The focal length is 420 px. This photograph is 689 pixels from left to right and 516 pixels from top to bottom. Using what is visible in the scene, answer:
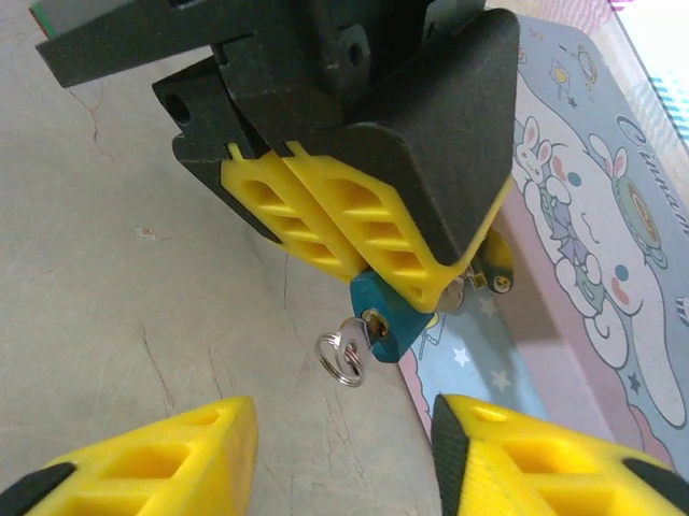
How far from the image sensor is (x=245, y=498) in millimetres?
85

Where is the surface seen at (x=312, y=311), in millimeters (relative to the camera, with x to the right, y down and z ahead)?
(-10, 20, 165)

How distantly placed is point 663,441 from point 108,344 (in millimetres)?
168

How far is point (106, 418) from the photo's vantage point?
0.397 feet

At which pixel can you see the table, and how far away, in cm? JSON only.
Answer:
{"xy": [108, 280], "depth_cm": 13.3}

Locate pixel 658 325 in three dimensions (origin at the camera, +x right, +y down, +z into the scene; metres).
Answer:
(0.109, 0.023, 0.143)

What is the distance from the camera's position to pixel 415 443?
16.8 cm

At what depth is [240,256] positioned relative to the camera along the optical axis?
6.23 inches

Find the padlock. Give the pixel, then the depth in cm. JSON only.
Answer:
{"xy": [385, 317], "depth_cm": 9.8}

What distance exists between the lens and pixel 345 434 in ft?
0.51

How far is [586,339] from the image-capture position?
12.1cm

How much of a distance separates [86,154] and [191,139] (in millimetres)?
80

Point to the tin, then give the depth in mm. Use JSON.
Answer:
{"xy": [603, 215], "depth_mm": 150}

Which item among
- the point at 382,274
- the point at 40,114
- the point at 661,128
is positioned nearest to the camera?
the point at 382,274

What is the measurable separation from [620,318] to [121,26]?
0.15 metres

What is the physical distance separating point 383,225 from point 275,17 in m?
0.04

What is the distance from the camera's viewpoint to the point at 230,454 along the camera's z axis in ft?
0.24

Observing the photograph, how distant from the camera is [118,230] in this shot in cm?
14.0

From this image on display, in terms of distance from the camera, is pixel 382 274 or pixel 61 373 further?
pixel 61 373

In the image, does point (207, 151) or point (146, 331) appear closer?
point (207, 151)

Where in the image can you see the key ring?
(342, 357)
